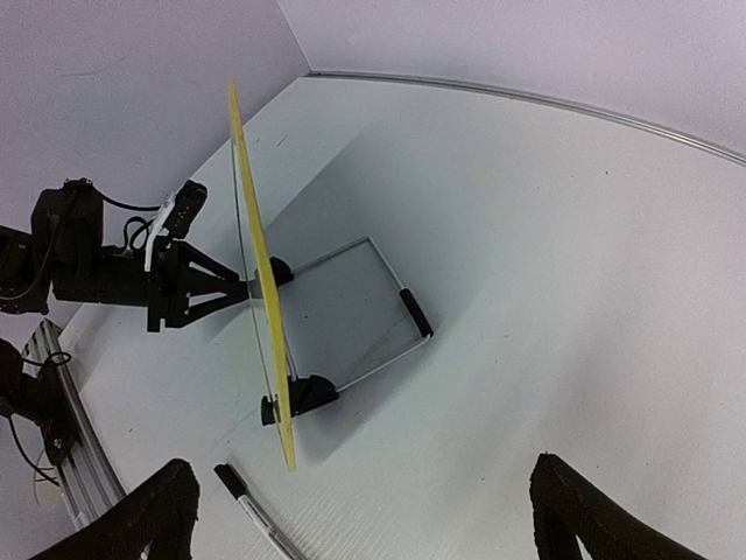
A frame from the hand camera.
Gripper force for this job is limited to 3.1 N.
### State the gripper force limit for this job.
3.1 N.

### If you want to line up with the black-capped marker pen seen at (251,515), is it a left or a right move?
Left

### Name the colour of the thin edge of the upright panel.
Yellow.

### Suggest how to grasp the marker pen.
Grip across the middle of its barrel.

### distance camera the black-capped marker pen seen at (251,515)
30.8 cm

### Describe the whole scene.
A robot arm on the left reaches toward a thin upright panel attached to a metal frame on a pale work surface. A marker pen lies nearby, and two dark gripper fingers show at the bottom of the view.

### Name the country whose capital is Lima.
Lima is the capital of Peru.

